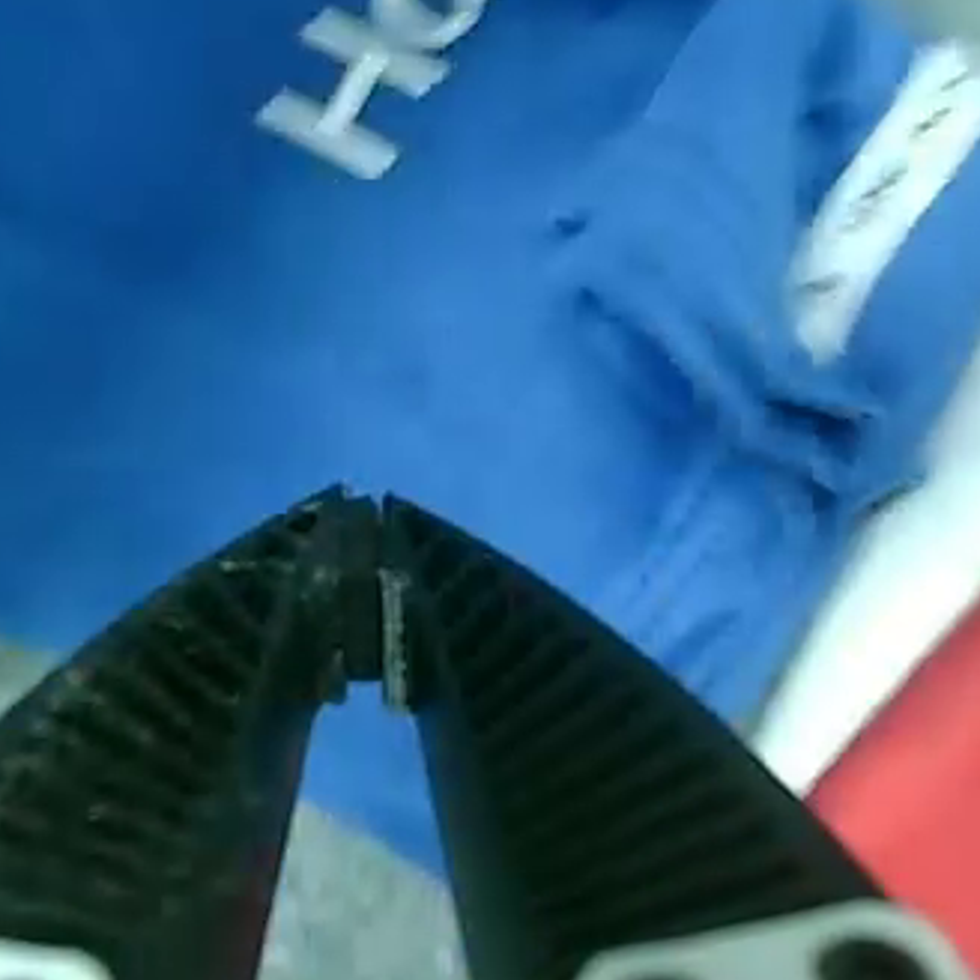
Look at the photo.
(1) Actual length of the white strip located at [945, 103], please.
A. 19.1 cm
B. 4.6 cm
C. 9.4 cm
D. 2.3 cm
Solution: B
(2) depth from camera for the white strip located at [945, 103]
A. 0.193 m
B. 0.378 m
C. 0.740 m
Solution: A
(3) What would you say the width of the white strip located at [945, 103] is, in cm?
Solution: 1.2 cm
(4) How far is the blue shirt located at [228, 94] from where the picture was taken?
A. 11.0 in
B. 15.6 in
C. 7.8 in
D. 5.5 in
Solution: C
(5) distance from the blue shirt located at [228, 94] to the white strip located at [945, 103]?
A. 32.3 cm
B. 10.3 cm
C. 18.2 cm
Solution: B
